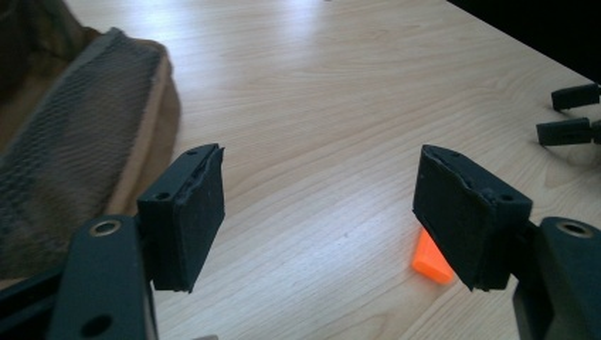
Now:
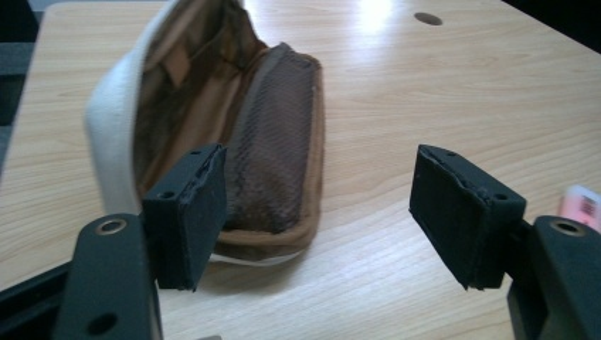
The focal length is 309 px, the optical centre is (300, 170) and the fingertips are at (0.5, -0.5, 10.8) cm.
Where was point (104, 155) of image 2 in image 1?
out of view
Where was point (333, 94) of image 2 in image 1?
[199, 84]
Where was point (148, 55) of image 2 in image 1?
out of view
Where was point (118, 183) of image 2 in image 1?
out of view
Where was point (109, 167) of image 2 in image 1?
out of view
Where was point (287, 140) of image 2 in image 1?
[93, 149]
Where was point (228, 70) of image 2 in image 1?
[59, 66]
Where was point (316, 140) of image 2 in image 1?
[143, 143]
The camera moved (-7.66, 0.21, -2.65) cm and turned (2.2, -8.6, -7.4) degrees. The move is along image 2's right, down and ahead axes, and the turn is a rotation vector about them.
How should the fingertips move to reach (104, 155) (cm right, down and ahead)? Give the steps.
Match in image 1: out of view, so can't triangulate
Depth by eye ≈ 12.6 cm
Right of the camera = (x − centre x) × depth ÷ focal length = (104 − 300) × 12.6 ÷ 309 = -8.0 cm
Down from the camera = (y − centre y) × depth ÷ focal length = (155 − 170) × 12.6 ÷ 309 = -0.6 cm
From the fingertips = (right, down, depth) − fingertips = (-8.0, -0.6, 12.6) − (0.5, -0.5, 10.8) = (-8.5, -0.1, 1.8) cm
Would closing now pinch that exact spot? no
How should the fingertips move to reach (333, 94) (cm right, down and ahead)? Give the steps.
Match in image 1: (199, 84)
Lens distortion: small
With the camera's turn undone = (199, 84) rotated by (-2.2, 8.6, 7.4) degrees = (259, 90)
Shift in x = 259 − 333 = -74 px
Pixels from centre = 259 − 300 = -41 px
Depth = (focal length × move right − pixels from centre × move ahead) ÷ shift = (309 × (-7.66) − (-41) × (-2.65)) ÷ (-74) = (-2366.94 − 108.65) ÷ (-74) = -2475.59 ÷ (-74) = 33.5 cm
Right of the camera = (x − centre x) × depth ÷ focal length = (333 − 300) × 33.5 ÷ 309 = 3.6 cm
Down from the camera = (y − centre y) × depth ÷ focal length = (94 − 170) × 33.5 ÷ 309 = -8.2 cm
From the fingertips = (right, down, depth) − fingertips = (3.6, -8.2, 33.5) − (0.5, -0.5, 10.8) = (3.1, -7.7, 22.7) cm
Would closing now pinch that exact spot? no
